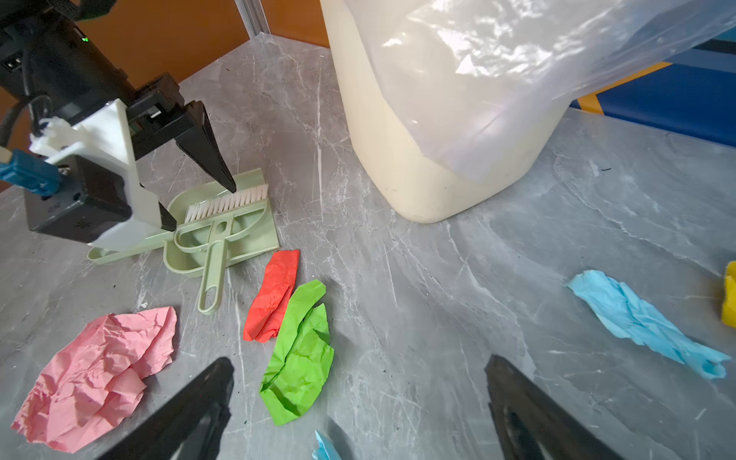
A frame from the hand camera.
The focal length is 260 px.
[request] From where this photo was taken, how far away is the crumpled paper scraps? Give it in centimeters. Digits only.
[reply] 21.7
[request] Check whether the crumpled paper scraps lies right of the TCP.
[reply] No
